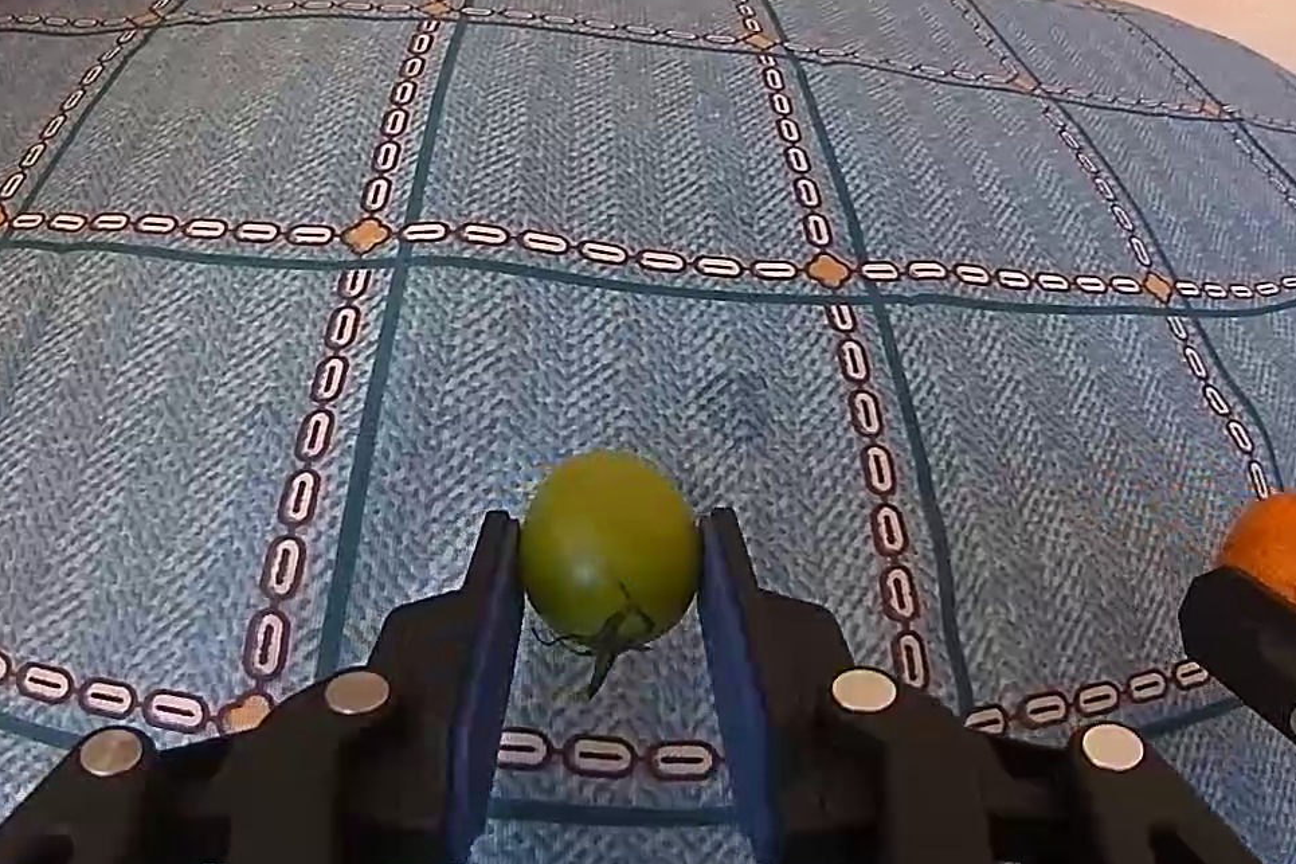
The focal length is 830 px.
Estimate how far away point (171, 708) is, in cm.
12.5
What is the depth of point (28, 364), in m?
0.17
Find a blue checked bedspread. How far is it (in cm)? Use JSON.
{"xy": [618, 188], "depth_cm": 24.0}
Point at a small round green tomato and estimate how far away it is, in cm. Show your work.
Location: (610, 544)
Opposite edges: (556, 465), (658, 637)
Span in pixels = √((658 - 556)² + (637 - 465)²) = 200 px
Actual span ≈ 2.8 cm
Depth = focal length · actual span / span in pixels = 830 · 2.8 / 200 = 11.6 cm
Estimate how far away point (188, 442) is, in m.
0.17
